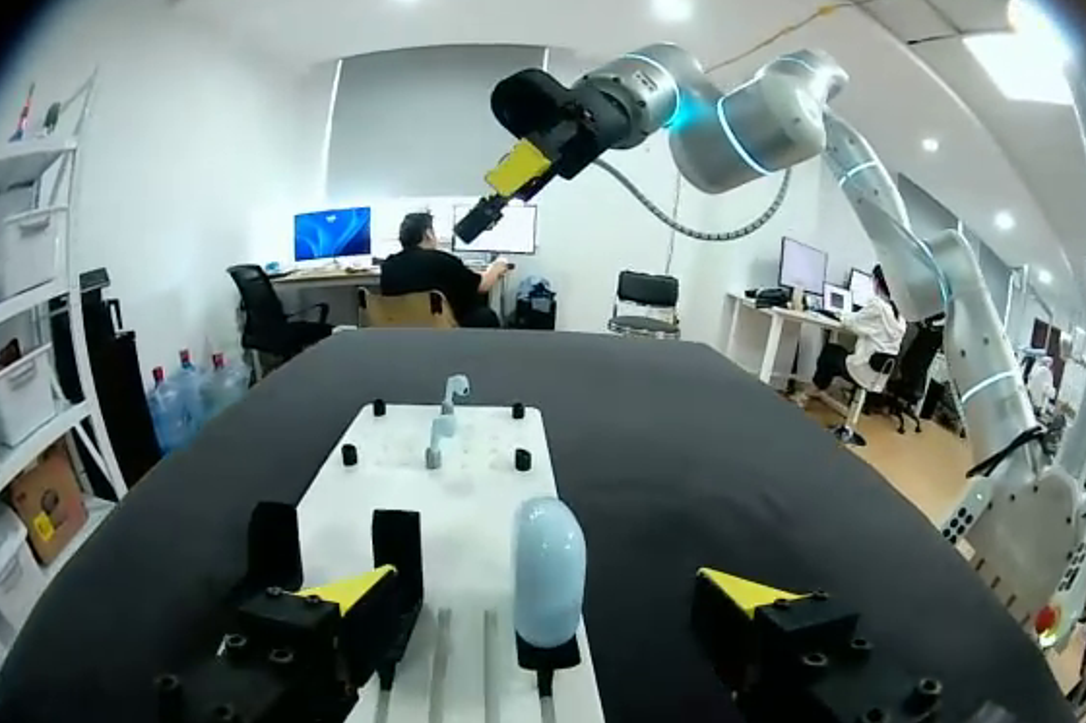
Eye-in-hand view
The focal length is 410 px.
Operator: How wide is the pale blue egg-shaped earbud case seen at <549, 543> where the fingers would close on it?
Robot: Approximately 0.02 m
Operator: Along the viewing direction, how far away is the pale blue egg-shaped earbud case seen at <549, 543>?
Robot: Approximately 0.12 m
